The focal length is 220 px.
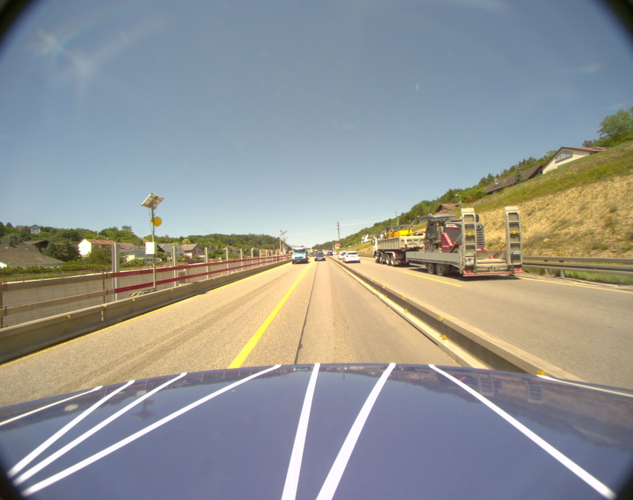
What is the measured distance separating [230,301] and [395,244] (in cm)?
1427

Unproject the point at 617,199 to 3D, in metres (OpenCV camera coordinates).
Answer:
(18.96, -3.36, 14.08)

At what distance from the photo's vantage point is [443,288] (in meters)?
8.97

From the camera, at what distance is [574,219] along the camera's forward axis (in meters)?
15.2

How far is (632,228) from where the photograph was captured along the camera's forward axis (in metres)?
11.4

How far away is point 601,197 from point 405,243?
13.5 meters

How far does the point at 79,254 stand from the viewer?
69.0m

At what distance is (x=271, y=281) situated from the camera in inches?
514

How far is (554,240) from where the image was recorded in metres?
14.6

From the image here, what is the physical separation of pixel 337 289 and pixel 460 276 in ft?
18.6

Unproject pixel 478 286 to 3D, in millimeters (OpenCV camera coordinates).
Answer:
(6493, 1390, 9005)

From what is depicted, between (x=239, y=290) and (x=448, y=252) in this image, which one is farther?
(x=448, y=252)

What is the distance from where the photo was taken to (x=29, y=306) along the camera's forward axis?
81.0 feet

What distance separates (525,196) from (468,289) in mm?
23141

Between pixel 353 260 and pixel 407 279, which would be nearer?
pixel 407 279

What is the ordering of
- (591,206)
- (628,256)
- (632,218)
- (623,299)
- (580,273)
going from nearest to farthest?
(623,299) → (580,273) → (628,256) → (632,218) → (591,206)

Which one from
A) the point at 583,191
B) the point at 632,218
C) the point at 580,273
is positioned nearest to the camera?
the point at 580,273

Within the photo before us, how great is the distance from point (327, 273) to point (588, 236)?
15760 millimetres

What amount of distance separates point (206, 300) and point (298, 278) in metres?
6.31

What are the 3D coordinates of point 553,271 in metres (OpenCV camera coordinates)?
(9.88, 0.78, 9.33)

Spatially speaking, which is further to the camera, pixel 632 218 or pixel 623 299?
pixel 632 218

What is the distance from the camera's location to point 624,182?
15202 millimetres

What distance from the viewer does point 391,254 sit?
64.6 ft
